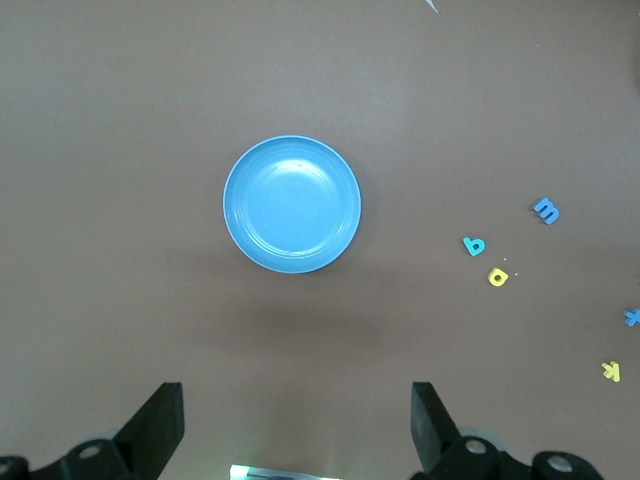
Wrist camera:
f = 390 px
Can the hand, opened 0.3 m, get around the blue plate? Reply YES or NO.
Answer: YES
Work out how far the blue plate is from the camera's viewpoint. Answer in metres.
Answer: roughly 0.571 m
